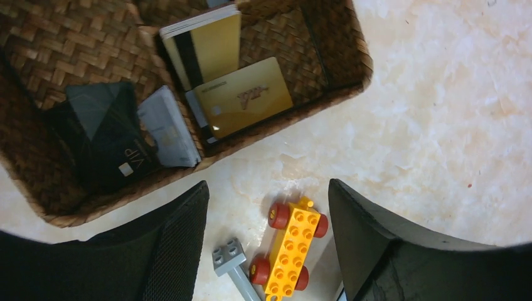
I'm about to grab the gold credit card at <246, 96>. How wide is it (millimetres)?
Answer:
roughly 53 millimetres
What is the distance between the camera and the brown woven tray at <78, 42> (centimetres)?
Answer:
roughly 23.1 centimetres
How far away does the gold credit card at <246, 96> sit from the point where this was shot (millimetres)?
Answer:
roughly 274 millimetres
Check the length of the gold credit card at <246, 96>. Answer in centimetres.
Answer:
roughly 8.9 centimetres
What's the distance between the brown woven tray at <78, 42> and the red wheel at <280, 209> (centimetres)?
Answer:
roughly 23.8 centimetres
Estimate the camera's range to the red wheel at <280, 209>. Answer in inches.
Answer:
roughly 10.9 inches
